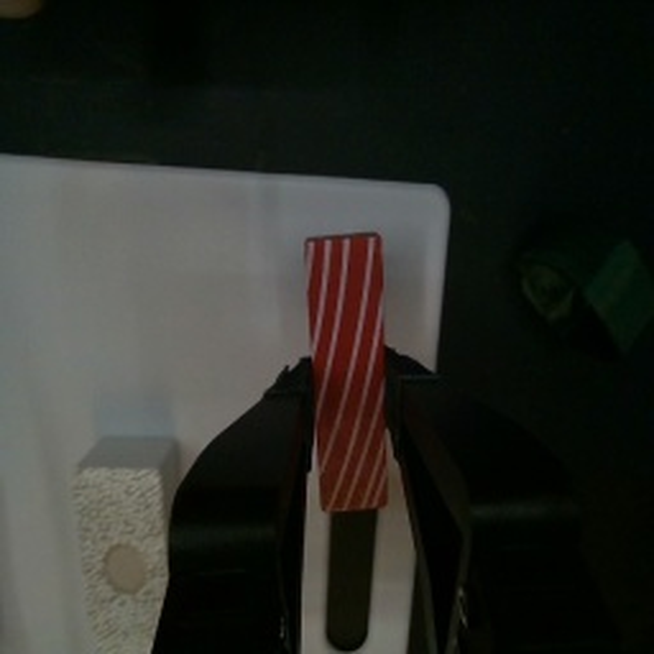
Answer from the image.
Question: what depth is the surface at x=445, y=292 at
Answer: 7.1 in

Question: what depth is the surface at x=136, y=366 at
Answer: 7.3 in

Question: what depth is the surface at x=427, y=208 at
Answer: 6.8 in

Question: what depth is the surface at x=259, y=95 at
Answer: 6.5 in

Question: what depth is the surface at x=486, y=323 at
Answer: 7.2 in

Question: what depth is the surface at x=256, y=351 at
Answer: 7.2 in

